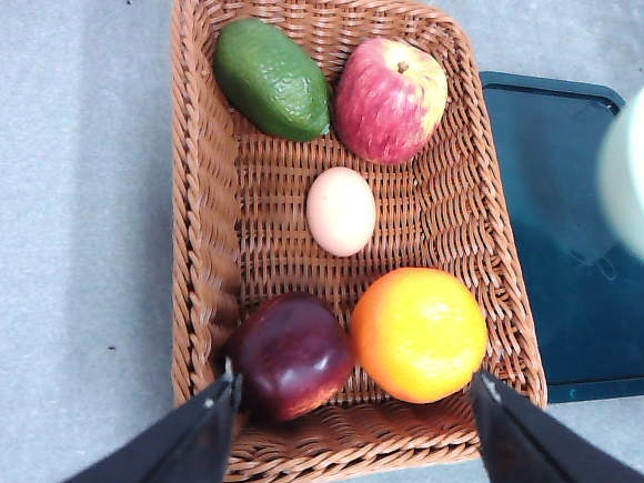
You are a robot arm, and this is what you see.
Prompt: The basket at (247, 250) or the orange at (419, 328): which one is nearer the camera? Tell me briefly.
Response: I'd say the orange.

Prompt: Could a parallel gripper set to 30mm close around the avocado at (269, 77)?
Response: No

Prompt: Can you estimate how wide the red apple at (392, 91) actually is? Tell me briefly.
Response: Best guess: 66mm.

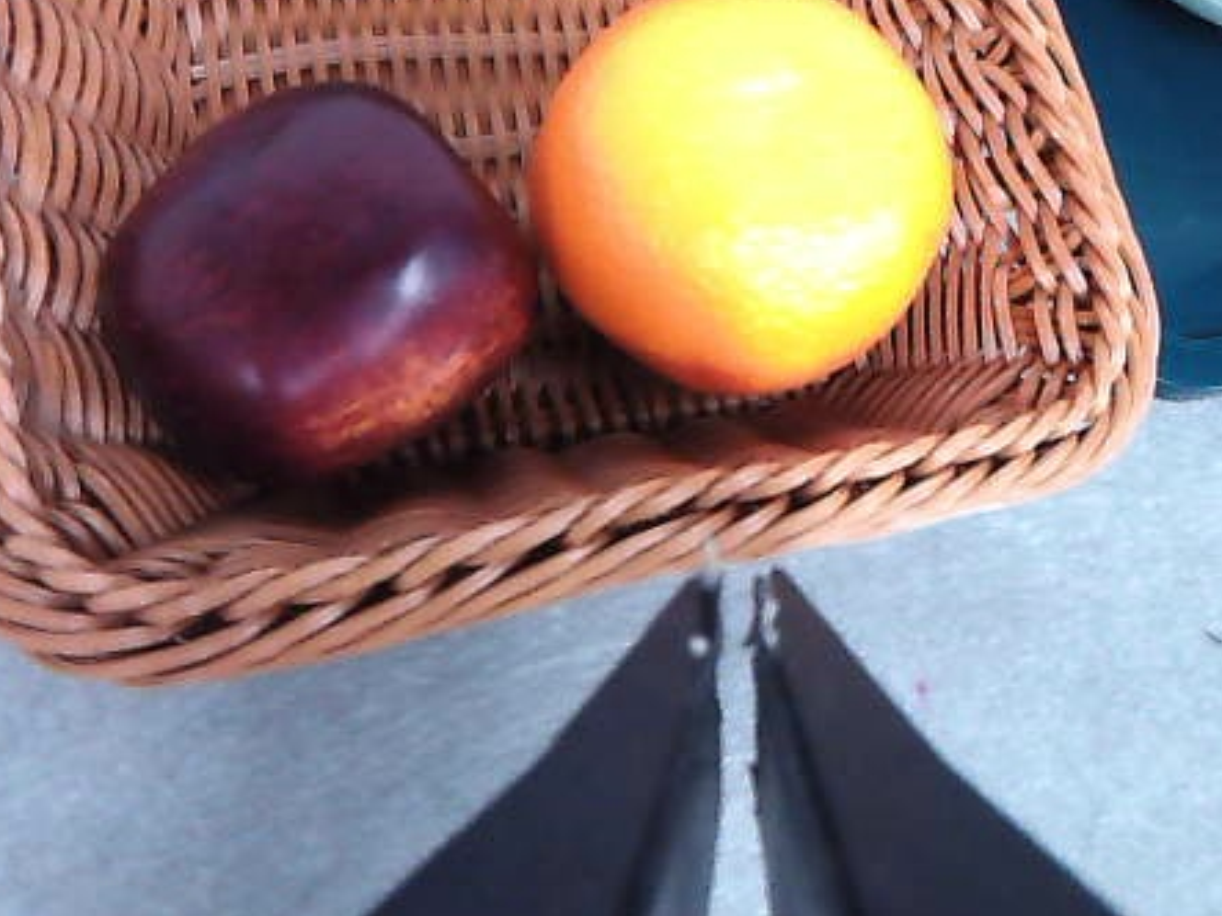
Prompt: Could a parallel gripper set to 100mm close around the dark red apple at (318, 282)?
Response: Yes

